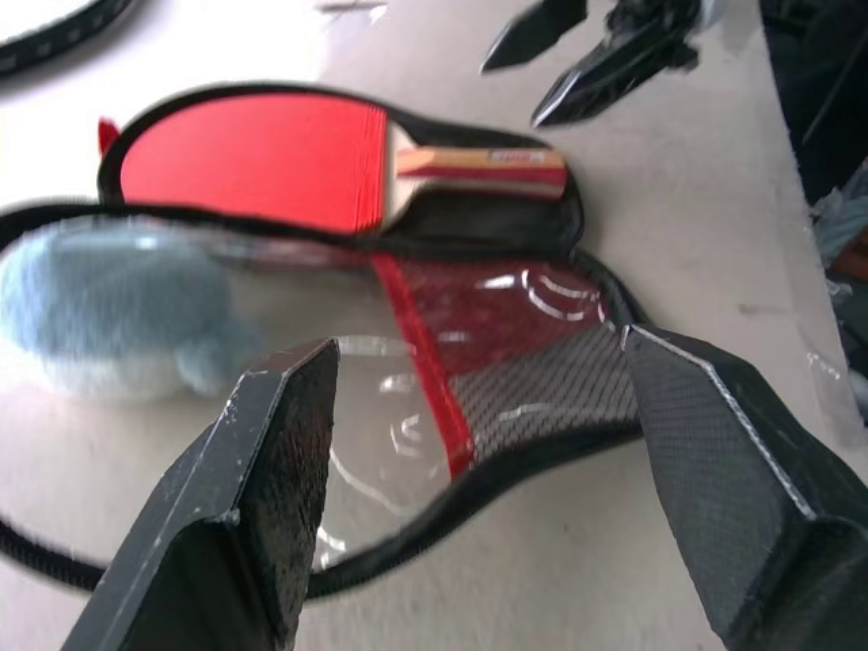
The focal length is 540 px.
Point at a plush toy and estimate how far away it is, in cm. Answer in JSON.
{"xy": [115, 311], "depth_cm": 17.6}
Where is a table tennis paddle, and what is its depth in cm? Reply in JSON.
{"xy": [305, 159], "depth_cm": 29.6}
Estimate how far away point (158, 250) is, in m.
0.19
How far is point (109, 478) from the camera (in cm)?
18.4
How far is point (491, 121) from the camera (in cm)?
35.7
